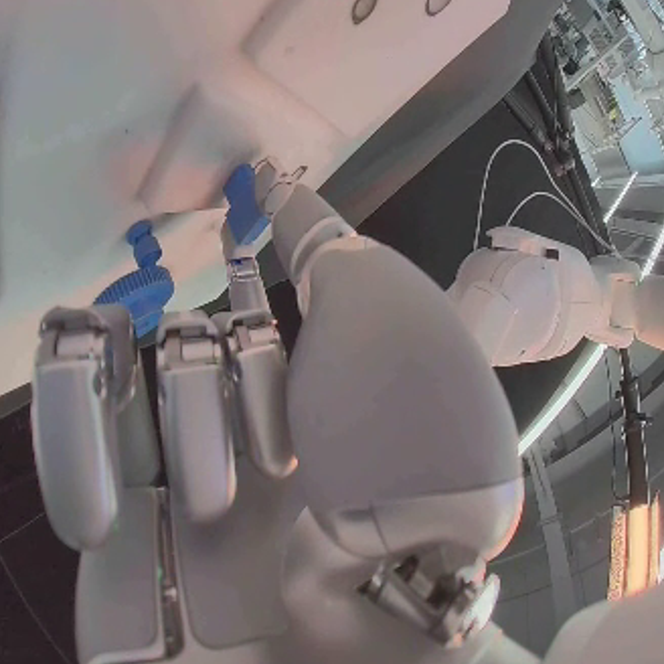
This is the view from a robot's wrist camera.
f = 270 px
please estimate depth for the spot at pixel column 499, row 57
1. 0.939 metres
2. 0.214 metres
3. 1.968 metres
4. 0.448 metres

2.

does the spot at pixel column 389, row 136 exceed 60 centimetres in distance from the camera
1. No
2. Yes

1.

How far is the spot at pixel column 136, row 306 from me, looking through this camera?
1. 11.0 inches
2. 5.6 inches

2.

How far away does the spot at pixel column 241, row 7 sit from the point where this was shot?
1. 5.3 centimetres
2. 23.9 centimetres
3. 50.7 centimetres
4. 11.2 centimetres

1.

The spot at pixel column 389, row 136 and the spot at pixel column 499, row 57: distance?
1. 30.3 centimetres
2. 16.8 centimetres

2.

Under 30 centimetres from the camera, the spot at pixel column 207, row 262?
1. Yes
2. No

1.

